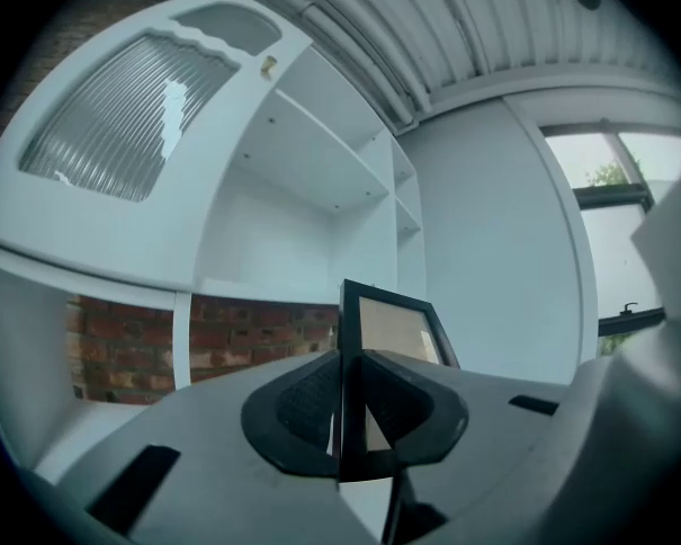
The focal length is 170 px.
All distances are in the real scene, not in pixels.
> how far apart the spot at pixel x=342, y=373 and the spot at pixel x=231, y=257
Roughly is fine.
38 cm.
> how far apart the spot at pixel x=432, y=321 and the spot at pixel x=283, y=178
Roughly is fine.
48 cm.
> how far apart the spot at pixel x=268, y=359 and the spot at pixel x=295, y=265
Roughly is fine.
29 cm.
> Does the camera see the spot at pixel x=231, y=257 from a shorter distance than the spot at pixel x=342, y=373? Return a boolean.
False
